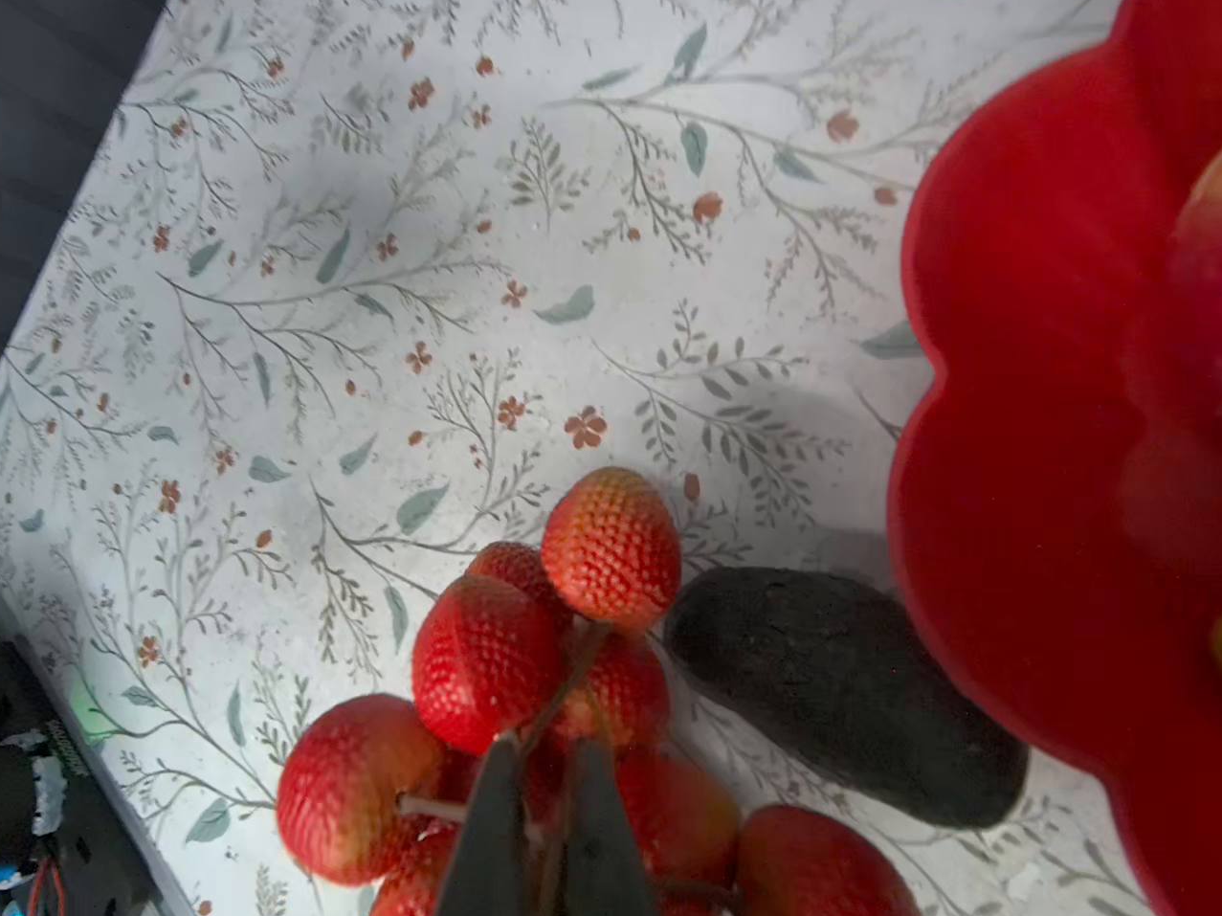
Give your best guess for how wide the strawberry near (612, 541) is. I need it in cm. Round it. roughly 4 centimeters
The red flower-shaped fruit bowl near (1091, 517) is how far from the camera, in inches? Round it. That's 7 inches.
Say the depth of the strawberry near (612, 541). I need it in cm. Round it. Depth: 16 centimeters.
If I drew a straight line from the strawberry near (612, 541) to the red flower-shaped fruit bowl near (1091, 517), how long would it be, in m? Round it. 0.13 meters or so.
